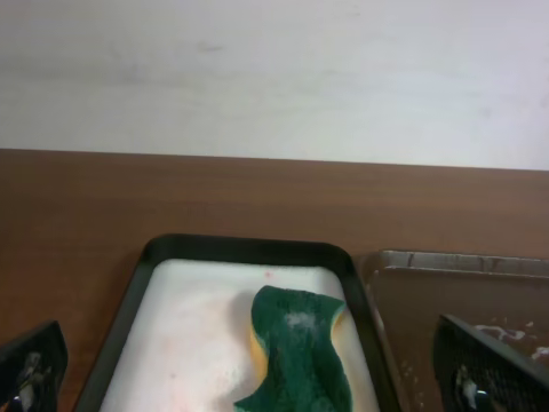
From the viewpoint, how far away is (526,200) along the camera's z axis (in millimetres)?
577

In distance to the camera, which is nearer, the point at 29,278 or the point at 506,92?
the point at 29,278

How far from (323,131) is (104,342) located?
1.538 feet

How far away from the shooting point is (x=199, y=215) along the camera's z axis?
0.46 meters

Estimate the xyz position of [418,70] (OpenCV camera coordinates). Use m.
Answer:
(0.219, -0.208, 0.581)

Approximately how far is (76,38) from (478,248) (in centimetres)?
60.1

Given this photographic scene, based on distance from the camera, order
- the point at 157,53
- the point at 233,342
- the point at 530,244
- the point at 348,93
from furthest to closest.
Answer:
the point at 348,93, the point at 157,53, the point at 530,244, the point at 233,342

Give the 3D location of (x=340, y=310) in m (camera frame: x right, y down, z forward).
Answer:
(0.052, 0.084, 0.301)

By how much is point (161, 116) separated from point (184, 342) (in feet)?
1.32

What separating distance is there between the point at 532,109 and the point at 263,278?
0.56 m

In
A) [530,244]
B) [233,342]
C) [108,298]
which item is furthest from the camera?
[530,244]

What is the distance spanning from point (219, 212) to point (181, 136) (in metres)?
0.20

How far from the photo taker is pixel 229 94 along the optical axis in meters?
0.57

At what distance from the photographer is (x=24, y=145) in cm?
57.9

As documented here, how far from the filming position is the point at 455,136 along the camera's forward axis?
0.64 metres

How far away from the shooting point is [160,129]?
1.932 feet

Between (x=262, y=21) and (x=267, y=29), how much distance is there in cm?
1.2

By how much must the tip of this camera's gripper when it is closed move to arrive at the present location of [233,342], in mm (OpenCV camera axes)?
(-24, 71, 188)

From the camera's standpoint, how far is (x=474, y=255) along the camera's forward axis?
41.4 centimetres

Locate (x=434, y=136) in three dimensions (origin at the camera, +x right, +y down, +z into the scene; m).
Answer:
(0.266, -0.116, 0.638)

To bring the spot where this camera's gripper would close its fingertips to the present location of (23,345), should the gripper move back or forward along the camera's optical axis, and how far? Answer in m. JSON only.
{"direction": "back", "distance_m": 0.020}

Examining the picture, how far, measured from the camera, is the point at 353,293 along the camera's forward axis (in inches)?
12.99

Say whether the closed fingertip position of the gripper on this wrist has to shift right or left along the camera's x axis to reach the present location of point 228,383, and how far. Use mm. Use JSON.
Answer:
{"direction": "left", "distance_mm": 25}

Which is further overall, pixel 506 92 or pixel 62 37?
pixel 506 92

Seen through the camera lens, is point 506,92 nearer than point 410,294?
No

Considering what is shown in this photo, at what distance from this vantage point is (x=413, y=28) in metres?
0.55

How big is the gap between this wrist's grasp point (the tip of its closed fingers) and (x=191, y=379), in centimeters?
18.5
